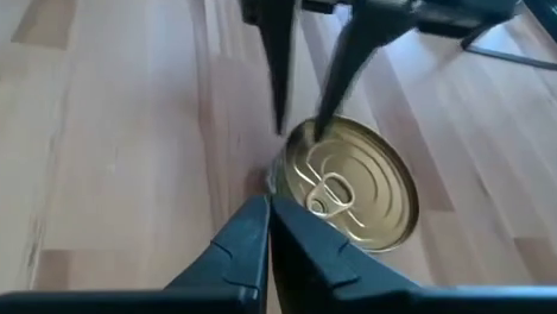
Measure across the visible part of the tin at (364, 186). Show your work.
Real size ≈ 8.7 cm
Edge pixels: (289, 140), (418, 220)
Size in the image = √((418 − 289)² + (220 − 140)²) = 152 px
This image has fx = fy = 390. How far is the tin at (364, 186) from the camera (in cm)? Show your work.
Depth = focal length × real size ÷ size in the image = 390 × 8.7 ÷ 152 = 22.3 cm
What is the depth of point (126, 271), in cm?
18.0
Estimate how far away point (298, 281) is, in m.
0.076
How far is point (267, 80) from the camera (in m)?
0.285
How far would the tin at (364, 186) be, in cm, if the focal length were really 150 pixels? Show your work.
Depth = focal length × real size ÷ size in the image = 150 × 8.7 ÷ 152 = 8.6 cm
